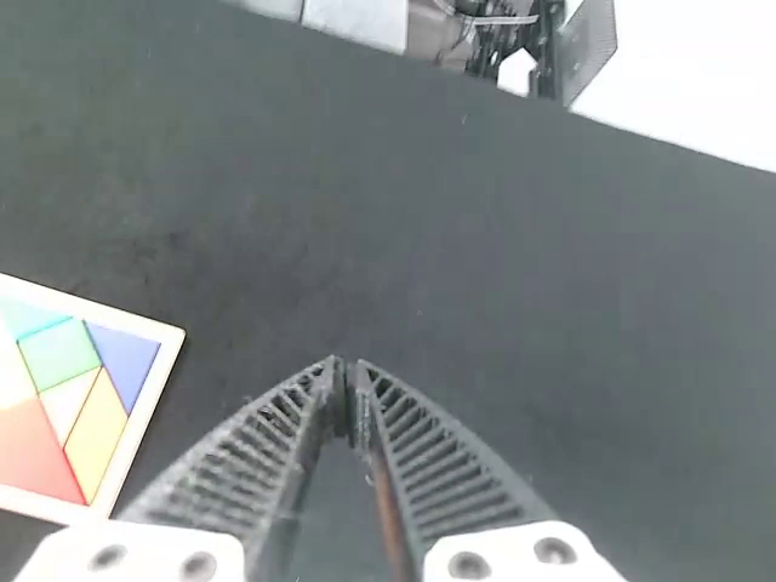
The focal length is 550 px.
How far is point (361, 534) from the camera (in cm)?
32.8
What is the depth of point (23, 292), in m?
0.339
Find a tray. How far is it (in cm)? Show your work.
Position in the image: (147, 406)
Edge pixels: (28, 514), (93, 302)
Size in the image = √((93 - 28)² + (514 - 302)²) = 222 px
Real size ≈ 12.3 cm
Depth = focal length × real size / size in the image = 550 × 12.3 / 222 = 30.5 cm
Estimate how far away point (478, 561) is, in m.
0.074
